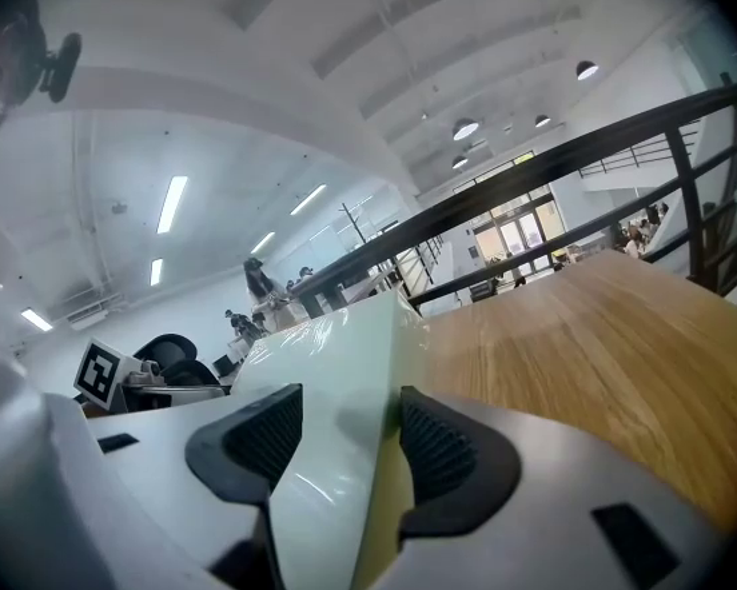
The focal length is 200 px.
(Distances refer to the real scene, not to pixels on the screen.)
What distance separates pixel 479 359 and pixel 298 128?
194.7 centimetres

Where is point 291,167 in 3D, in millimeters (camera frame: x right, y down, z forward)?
(-1810, -3085, 4170)

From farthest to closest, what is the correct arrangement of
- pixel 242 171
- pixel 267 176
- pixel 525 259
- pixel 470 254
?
pixel 470 254
pixel 267 176
pixel 242 171
pixel 525 259

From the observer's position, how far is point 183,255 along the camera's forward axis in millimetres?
4429

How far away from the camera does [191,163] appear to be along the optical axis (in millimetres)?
2220

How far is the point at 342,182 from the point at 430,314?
496.5 cm

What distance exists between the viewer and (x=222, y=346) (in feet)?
16.637

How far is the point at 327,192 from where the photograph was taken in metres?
5.645

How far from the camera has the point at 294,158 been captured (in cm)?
386.0

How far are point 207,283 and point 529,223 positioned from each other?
11.301 metres

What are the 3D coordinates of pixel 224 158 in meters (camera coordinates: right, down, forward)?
(-2.491, -2.425, 2.636)

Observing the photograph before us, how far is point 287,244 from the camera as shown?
21.423 ft

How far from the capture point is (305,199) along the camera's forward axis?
449.4 centimetres

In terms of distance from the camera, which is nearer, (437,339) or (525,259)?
(437,339)

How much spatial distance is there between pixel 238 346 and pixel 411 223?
21.443 feet

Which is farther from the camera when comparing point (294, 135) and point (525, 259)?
point (294, 135)

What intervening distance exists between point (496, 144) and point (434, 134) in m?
1.955

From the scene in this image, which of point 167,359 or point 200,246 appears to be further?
point 200,246

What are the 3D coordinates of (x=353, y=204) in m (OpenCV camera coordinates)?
(-0.431, -2.677, 5.679)

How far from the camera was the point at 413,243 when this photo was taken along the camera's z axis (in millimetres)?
602

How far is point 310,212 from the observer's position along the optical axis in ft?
19.762

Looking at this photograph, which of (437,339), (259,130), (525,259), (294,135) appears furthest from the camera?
(294,135)

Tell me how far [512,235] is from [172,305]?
11445 millimetres
